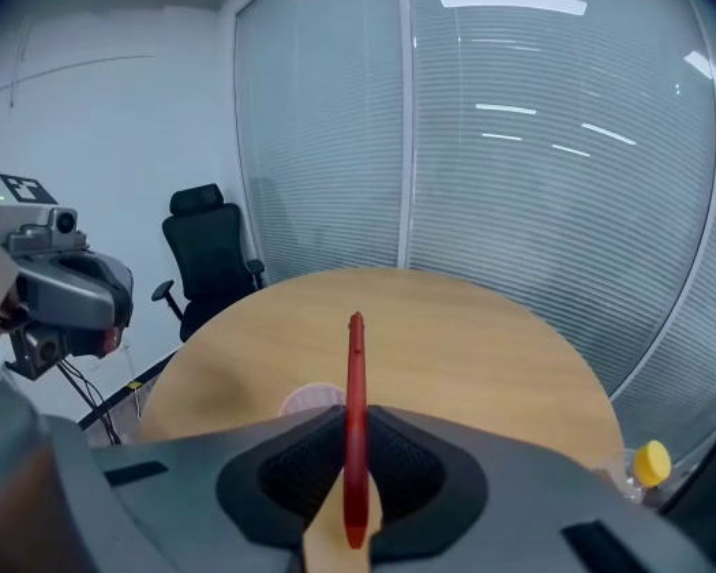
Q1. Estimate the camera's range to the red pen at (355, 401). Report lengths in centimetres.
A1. 11.1 centimetres

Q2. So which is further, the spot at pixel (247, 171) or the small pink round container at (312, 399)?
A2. The spot at pixel (247, 171)

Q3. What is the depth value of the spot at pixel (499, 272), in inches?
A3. 25.6 inches

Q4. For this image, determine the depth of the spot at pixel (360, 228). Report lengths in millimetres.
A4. 898 millimetres

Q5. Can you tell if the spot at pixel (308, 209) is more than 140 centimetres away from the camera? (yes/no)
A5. No

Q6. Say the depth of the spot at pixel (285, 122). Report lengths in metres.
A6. 0.851 metres

